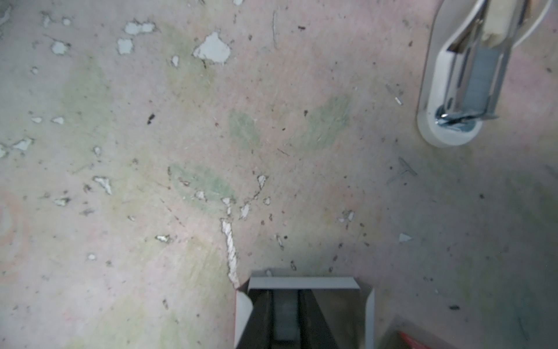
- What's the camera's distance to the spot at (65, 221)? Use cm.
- 9 centimeters
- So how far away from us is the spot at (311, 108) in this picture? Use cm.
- 10 centimeters
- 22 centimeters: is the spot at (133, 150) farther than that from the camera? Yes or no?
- no
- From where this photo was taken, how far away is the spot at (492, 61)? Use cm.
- 8 centimeters
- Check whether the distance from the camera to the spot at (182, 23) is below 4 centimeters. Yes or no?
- no
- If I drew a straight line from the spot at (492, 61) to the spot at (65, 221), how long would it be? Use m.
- 0.20 meters
